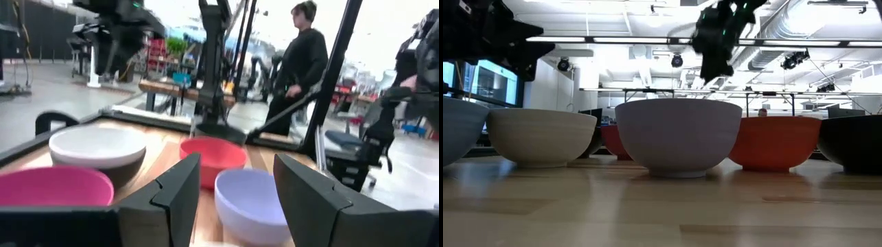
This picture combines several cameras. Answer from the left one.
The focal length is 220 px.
Is it more than 340 centimetres from the camera to the spot at pixel 28,128? (Y/N)
N

Determine the additional camera distance of the spot at pixel 417,177 over the spot at pixel 15,110. (in centimetres) Roughly is fine. Write numbers in words.
Forty-nine centimetres

Tell me whether the spot at pixel 356,85 is closer to the camera than the spot at pixel 93,217. (Y/N)
N

What's the distance from my viewpoint to the spot at pixel 75,140? (in centimetres) Roughly is fine. Write numbers in words.
Forty-two centimetres

What's the distance from my viewpoint to the spot at pixel 36,34? (in centimetres) Roughly is fine. Write numbers in words.
Four hundred fifteen centimetres

Say how far the spot at pixel 417,177 is from the spot at pixel 356,85. (in centimetres) Roughly is fine. Write numbers in words.
One hundred eighty centimetres

